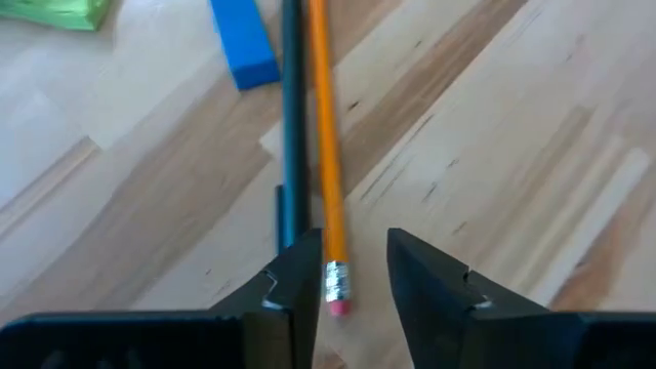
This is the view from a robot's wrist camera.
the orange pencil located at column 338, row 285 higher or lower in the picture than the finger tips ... Lower.
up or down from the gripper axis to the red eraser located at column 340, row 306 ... Down.
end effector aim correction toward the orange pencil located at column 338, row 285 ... Left: 0.3 in and down: 1.0 in.
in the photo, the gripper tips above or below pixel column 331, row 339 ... Above.
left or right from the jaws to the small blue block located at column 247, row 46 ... Left.
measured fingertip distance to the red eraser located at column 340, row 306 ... 1.4 in.
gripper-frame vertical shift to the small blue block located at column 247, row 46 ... Up: 2.5 in.
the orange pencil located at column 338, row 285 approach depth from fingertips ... 0.5 in.
